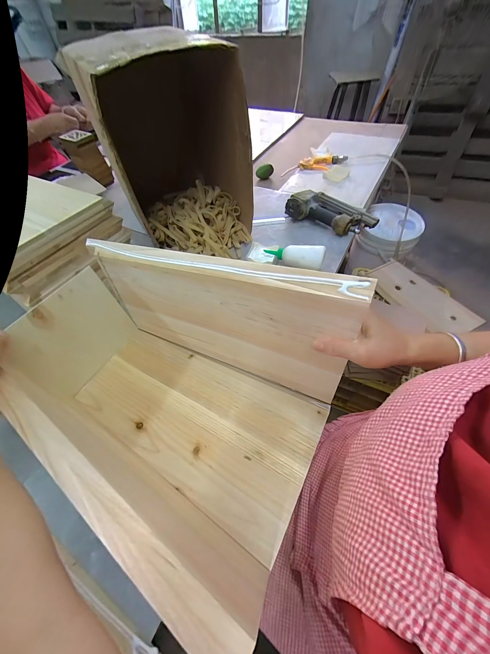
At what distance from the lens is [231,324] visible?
1.262ft

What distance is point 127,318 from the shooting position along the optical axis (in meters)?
0.514

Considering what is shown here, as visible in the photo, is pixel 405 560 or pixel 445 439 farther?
pixel 445 439

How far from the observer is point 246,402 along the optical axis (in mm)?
434

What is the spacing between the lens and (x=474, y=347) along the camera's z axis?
1.018 ft

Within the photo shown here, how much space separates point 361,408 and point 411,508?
0.929 meters

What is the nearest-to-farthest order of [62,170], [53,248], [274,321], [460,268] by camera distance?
[274,321] < [53,248] < [62,170] < [460,268]

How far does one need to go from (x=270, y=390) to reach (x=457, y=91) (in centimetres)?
218.0

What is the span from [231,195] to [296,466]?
668 mm

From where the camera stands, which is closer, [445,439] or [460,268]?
[445,439]

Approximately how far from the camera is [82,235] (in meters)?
0.480

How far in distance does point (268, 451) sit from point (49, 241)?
520 millimetres

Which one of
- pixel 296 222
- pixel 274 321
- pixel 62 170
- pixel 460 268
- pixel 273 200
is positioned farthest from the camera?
pixel 460 268

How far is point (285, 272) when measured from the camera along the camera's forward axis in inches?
11.55

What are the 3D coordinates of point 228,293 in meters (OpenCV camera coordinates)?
(-0.022, -0.047, 0.342)

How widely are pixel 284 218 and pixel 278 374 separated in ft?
1.800

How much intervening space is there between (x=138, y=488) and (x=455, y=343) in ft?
1.560

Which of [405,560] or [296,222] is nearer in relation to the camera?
[405,560]

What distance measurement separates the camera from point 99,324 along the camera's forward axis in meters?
0.459

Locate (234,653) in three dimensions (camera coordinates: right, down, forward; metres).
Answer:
(-0.005, 0.171, 0.129)

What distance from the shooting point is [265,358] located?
407mm

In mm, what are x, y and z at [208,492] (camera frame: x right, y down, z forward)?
(-53, 242, 359)

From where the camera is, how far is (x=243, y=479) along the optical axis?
1.207 ft
